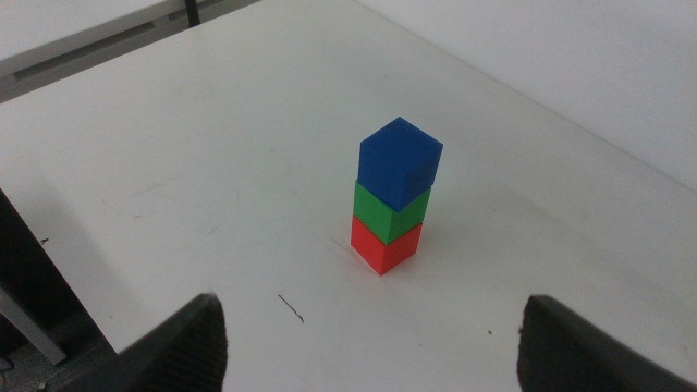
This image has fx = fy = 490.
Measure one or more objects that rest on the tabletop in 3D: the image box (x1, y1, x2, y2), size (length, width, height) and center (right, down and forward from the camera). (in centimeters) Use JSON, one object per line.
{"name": "red cube", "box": [351, 216, 423, 275], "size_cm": [6.8, 3.8, 3.9], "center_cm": [3.6, 5.4, 49.4]}

